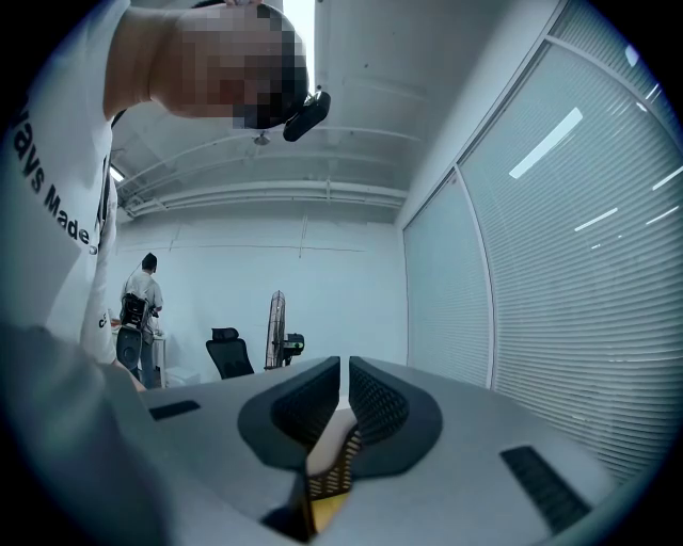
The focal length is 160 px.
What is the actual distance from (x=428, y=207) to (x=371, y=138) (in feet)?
5.277

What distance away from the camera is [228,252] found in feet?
7.183

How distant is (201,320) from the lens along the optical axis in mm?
1875

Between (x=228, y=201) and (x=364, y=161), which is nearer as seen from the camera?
(x=228, y=201)

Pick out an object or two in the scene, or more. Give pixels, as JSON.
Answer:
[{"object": "person", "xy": [147, 286]}]

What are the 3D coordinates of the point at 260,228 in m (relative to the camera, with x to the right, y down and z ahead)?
(-1.297, -0.704, 2.341)

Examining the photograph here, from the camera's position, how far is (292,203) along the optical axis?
8.283ft

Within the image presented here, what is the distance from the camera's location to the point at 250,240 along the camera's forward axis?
2.270 m

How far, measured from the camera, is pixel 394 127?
6.011 feet

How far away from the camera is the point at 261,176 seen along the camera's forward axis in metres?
2.288

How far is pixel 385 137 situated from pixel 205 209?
3.444 meters

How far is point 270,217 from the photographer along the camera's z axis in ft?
7.928

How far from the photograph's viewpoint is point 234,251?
220.2cm

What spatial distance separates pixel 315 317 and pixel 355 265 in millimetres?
891

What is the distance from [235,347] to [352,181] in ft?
9.631

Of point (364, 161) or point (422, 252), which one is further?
point (364, 161)

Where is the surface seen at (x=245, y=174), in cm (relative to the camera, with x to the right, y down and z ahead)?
(-168.0, -171.6, 228.9)

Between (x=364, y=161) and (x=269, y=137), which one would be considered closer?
(x=269, y=137)
